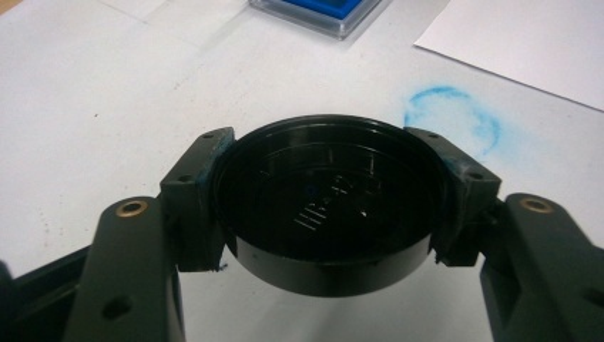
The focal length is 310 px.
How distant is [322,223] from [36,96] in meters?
0.246

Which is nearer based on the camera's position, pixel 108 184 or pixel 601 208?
pixel 601 208

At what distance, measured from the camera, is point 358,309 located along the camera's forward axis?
0.123 metres

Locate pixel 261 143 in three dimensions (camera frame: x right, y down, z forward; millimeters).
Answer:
(-13, -9, 103)

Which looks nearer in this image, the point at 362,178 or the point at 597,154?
the point at 362,178

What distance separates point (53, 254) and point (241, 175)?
0.417ft

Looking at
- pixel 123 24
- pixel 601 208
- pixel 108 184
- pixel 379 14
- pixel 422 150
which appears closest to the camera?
pixel 422 150

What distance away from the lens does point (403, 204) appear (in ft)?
0.304

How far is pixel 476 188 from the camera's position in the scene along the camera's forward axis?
7.5 centimetres

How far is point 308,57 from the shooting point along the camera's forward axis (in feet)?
0.650

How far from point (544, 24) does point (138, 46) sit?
273mm

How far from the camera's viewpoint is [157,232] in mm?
66

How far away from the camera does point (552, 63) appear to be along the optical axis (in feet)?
0.548

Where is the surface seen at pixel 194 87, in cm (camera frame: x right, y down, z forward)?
(-6.9, -5.4, 20.1)

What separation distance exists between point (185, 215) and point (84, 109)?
183mm

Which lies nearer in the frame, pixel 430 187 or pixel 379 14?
pixel 430 187

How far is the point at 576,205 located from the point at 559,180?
0.49 inches

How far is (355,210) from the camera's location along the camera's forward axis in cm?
9.5

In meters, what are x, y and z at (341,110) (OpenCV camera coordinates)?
(0.023, -0.034, 0.173)

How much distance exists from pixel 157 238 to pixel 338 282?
0.130ft

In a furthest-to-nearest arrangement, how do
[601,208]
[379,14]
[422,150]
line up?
[379,14], [601,208], [422,150]

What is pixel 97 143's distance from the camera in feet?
0.621

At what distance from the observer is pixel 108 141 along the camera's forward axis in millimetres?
188
